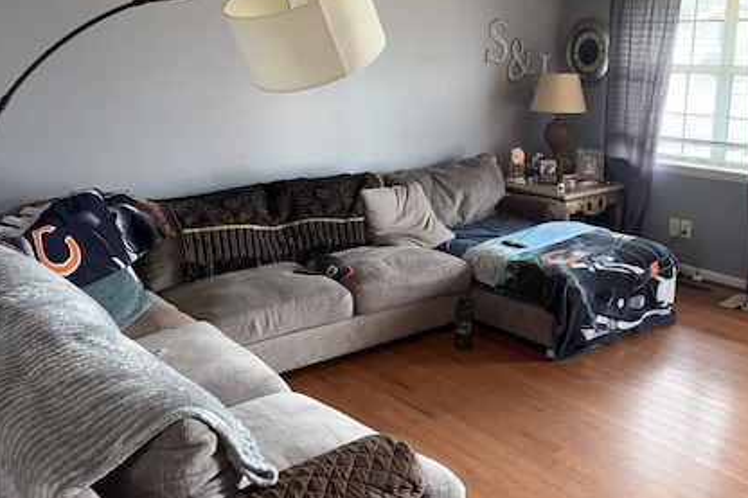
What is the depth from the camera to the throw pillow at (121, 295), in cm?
317.0
